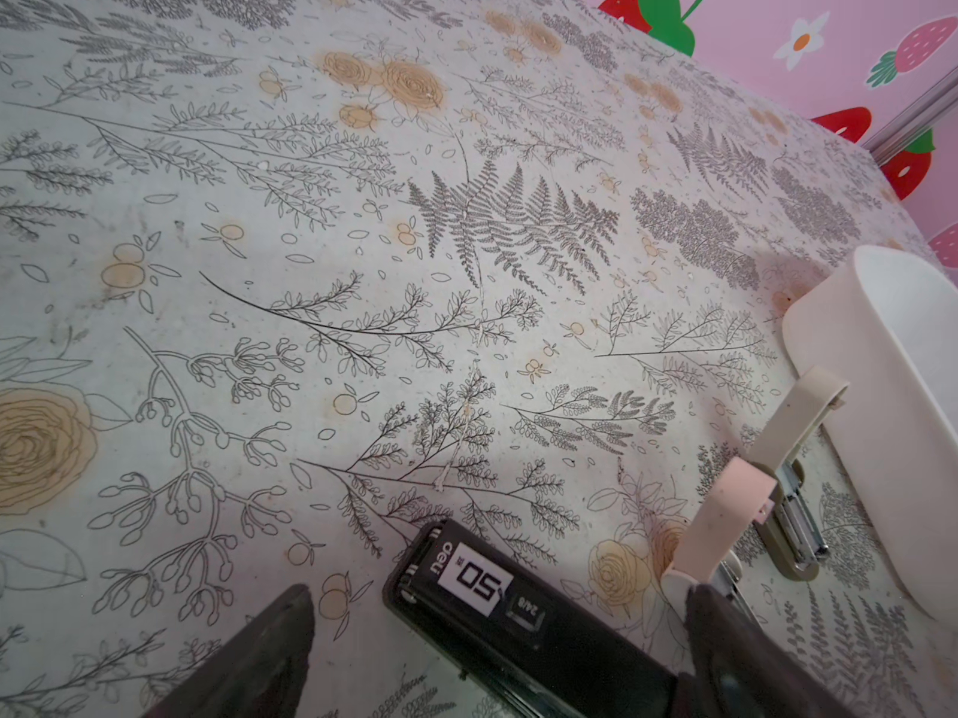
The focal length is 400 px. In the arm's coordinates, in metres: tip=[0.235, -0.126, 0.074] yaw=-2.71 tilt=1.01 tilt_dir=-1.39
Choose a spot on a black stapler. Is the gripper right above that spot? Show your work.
Black stapler: pixel (505, 609)
Spot straight below the gripper: (452, 609)
Error right in the picture: about 0.017 m
Error up in the picture: about 0.000 m
Picture right, in the arm's axes = (cos(yaw), sin(yaw)) = (cos(-2.71), sin(-2.71)) = (-0.908, -0.418)
Picture up, in the arm's axes = (-sin(yaw), cos(yaw)) = (0.418, -0.908)
Move = error right * picture right + error up * picture up = 0.017 * (-0.908, -0.418) + 0.000 * (0.418, -0.908) = (-0.015, -0.007) m
New position = tip + move = (0.235, -0.126) + (-0.015, -0.007) = (0.220, -0.133) m
Distance to move = sqrt((-0.015)^2 + (-0.007)^2) = 0.017 m
Lined up (within 0.02 m)? 0.017 < 0.02, so yes
